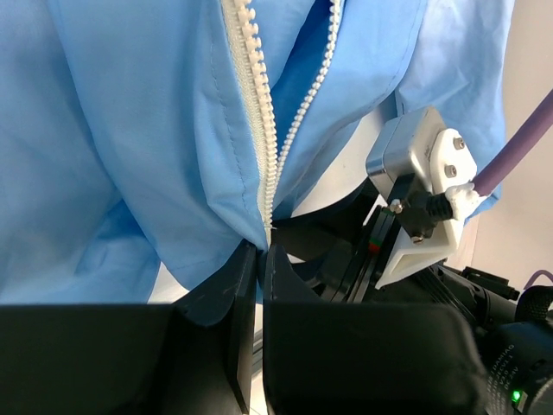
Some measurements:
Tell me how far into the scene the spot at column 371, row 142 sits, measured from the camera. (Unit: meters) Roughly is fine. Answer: 0.38 meters.
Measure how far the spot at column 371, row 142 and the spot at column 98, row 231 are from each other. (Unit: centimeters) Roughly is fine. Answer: 29 centimeters.
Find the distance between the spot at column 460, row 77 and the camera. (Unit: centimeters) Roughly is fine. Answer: 30 centimeters.
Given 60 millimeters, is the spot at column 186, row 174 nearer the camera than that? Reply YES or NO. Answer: NO.
